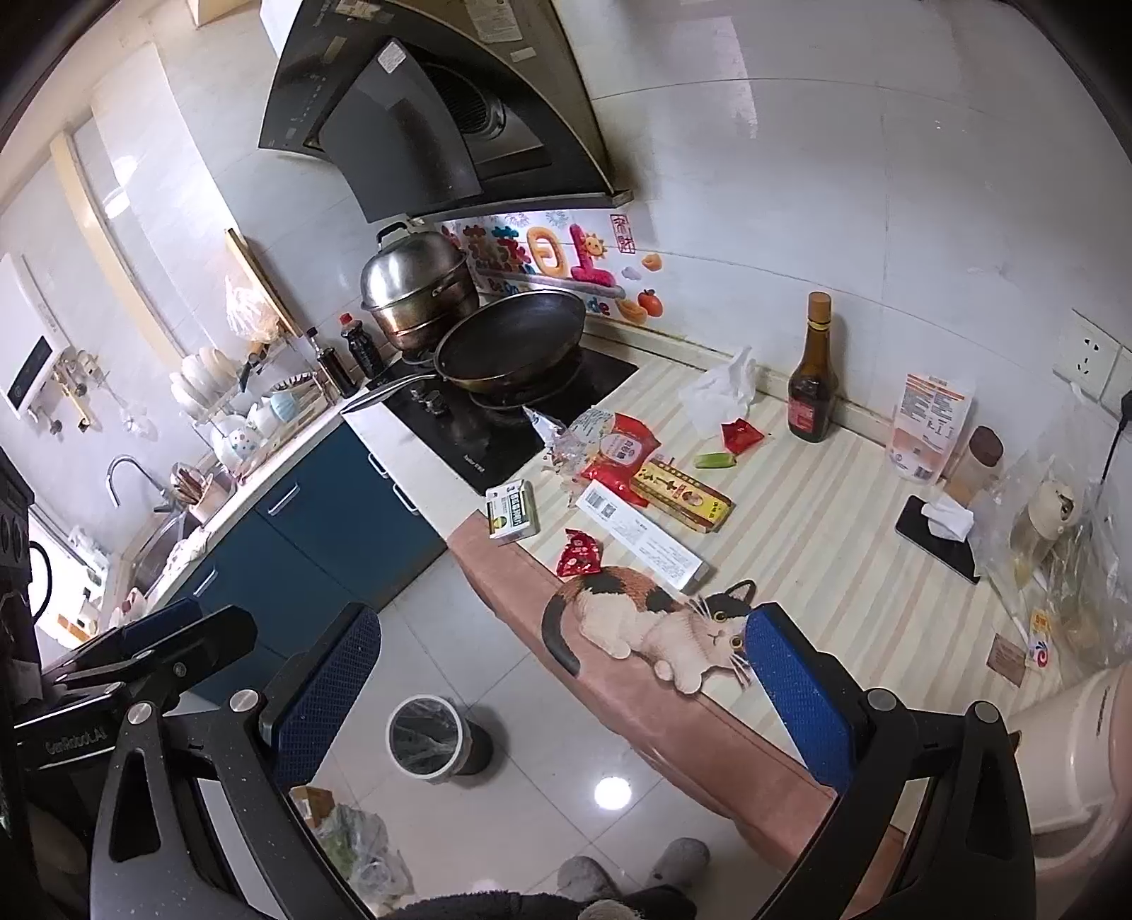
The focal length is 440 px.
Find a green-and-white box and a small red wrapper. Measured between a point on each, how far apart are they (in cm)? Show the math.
Green-and-white box: pixel (513, 511), depth ≈ 67.0 cm
Small red wrapper: pixel (579, 553), depth ≈ 58.8 cm
Difference across the image ≈ 11.1 cm
Depth difference = 67.0 - 58.8 = 8.2 cm
Straight-line distance = sqrt(difference across the image^2 + depth difference^2) = sqrt(11.1^2 + 8.2^2) = 13.8 cm
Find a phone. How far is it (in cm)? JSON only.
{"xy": [934, 545], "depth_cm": 39.5}
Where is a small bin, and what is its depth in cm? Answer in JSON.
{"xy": [431, 736], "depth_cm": 108.4}
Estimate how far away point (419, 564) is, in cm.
160.3
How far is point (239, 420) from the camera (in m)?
1.213
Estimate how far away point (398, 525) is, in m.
1.460
